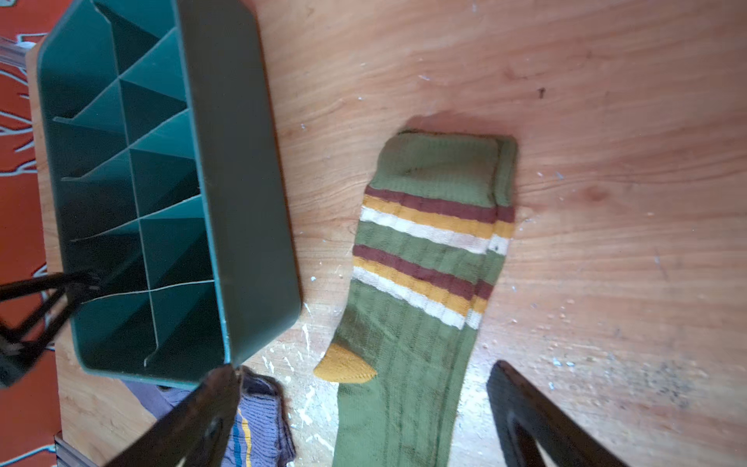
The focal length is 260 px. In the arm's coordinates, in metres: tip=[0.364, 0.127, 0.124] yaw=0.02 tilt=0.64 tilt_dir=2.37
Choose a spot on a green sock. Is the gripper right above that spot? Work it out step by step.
Green sock: at (424, 262)
Where the gripper would land: (426, 300)
Offset right in the picture: about 0.000 m
Offset up in the picture: about 0.025 m
Picture right, in the arm's axes = (cos(yaw), sin(yaw)) = (cos(0.02), sin(0.02)) = (1.000, 0.020)
Picture up, in the arm's axes = (-sin(yaw), cos(yaw)) = (-0.020, 1.000)
Move = offset right * picture right + offset up * picture up = 0.000 * (1.000, 0.020) + 0.025 * (-0.020, 1.000) = (-0.001, 0.025) m
New position = tip + move = (0.364, 0.127) + (-0.001, 0.025) = (0.363, 0.152) m
Distance to move = sqrt((-0.001)^2 + 0.025^2) = 0.025 m
Lined up (within 0.02 m)? 0.025 >= 0.02, so no
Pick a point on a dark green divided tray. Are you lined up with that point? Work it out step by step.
Dark green divided tray: at (242, 202)
Where the gripper would land: (426, 300)
Offset right in the picture: about -0.123 m
Offset up in the picture: about 0.064 m
Picture right, in the arm's axes = (cos(yaw), sin(yaw)) = (cos(0.02), sin(0.02)) = (1.000, 0.020)
Picture up, in the arm's axes = (-sin(yaw), cos(yaw)) = (-0.020, 1.000)
Move = offset right * picture right + offset up * picture up = -0.123 * (1.000, 0.020) + 0.064 * (-0.020, 1.000) = (-0.124, 0.062) m
New position = tip + move = (0.364, 0.127) + (-0.124, 0.062) = (0.240, 0.189) m
Distance to move = sqrt((-0.124)^2 + 0.062^2) = 0.139 m
Lined up (within 0.02 m)? 0.139 >= 0.02, so no
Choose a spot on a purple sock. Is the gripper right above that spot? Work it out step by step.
Purple sock: at (258, 424)
Where the gripper would land: (426, 300)
Offset right in the picture: about -0.158 m
Offset up in the picture: about -0.132 m
Picture right, in the arm's axes = (cos(yaw), sin(yaw)) = (cos(0.02), sin(0.02)) = (1.000, 0.020)
Picture up, in the arm's axes = (-sin(yaw), cos(yaw)) = (-0.020, 1.000)
Move = offset right * picture right + offset up * picture up = -0.158 * (1.000, 0.020) + (-0.132) * (-0.020, 1.000) = (-0.155, -0.135) m
New position = tip + move = (0.364, 0.127) + (-0.155, -0.135) = (0.209, -0.008) m
Distance to move = sqrt((-0.155)^2 + (-0.135)^2) = 0.206 m
Lined up (within 0.02 m)? 0.206 >= 0.02, so no
